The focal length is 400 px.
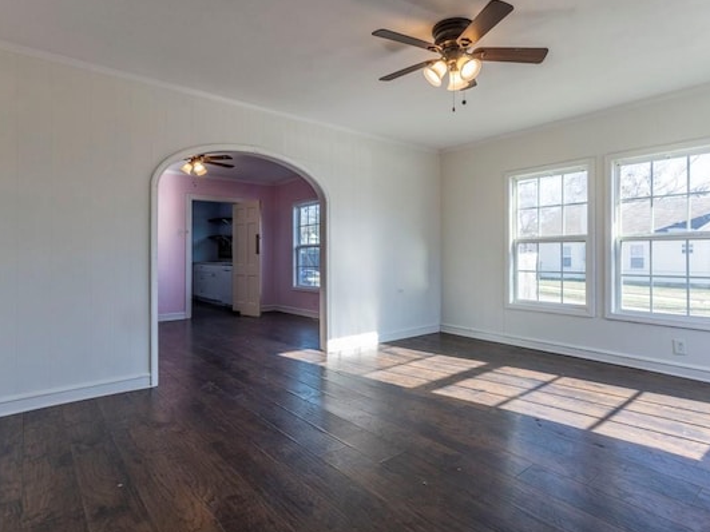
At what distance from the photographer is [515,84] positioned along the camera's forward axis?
3596mm

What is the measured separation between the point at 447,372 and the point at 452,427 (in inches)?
51.0

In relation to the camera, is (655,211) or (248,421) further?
(655,211)

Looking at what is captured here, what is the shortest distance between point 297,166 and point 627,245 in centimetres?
366

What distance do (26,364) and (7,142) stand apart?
1634 mm

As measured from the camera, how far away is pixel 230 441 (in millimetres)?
2575

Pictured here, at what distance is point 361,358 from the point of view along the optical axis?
4551mm

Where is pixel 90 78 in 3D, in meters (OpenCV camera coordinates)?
(-2.12, -1.51, 3.35)

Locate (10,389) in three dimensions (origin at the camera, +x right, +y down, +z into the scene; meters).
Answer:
(-2.51, 0.90, 3.05)

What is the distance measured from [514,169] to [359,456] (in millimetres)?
4114

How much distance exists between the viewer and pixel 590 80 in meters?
3.50

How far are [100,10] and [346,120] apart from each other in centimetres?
258

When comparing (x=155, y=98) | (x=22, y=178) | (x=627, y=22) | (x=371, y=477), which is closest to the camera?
(x=371, y=477)

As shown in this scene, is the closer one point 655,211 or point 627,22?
point 627,22

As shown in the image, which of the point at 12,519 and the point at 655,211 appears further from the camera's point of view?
the point at 655,211

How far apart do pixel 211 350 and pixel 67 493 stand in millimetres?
2961

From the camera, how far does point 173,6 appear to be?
253 cm

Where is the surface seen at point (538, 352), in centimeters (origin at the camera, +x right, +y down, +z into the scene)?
(220, 103, 474)

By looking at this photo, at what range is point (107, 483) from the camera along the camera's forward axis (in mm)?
2146

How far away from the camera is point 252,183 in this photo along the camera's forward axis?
8.37m

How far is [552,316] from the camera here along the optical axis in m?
4.72

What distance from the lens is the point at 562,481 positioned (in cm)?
204

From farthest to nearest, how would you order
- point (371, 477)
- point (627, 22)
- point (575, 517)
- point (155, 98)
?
point (155, 98) → point (627, 22) → point (371, 477) → point (575, 517)
